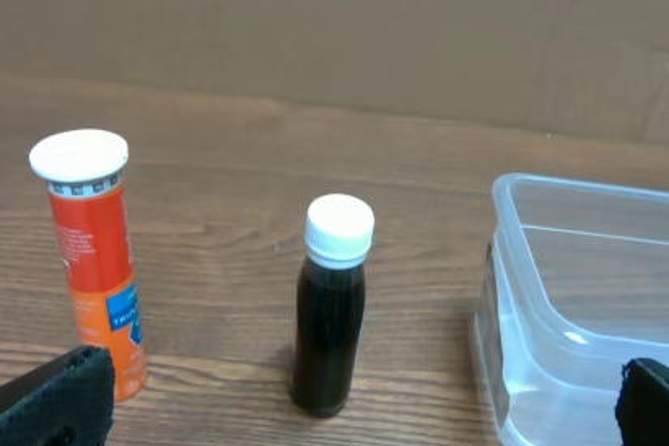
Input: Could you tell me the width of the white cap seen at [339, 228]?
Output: approximately 2.8 centimetres
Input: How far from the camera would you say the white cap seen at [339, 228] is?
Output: approximately 22.2 centimetres
